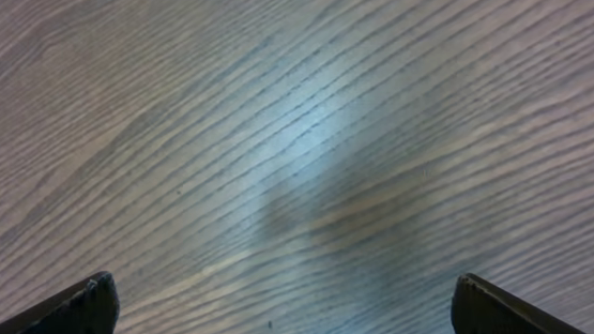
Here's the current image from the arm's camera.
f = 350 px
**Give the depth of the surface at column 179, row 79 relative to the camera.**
241mm.

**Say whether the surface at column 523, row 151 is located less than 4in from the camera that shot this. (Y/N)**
N.

